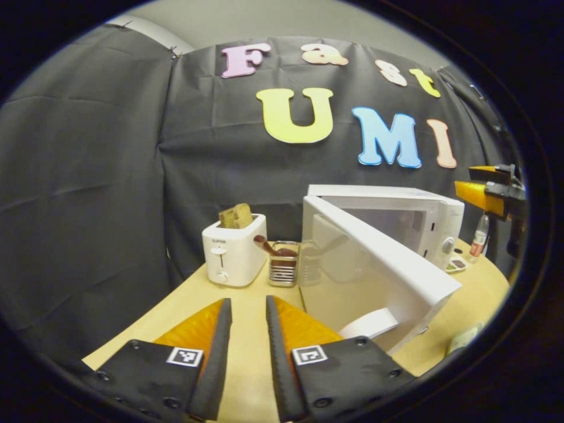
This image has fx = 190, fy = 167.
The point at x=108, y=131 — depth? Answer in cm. 40.6cm
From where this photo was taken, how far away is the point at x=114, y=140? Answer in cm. 44.7cm
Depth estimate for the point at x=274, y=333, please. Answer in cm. 8.2cm
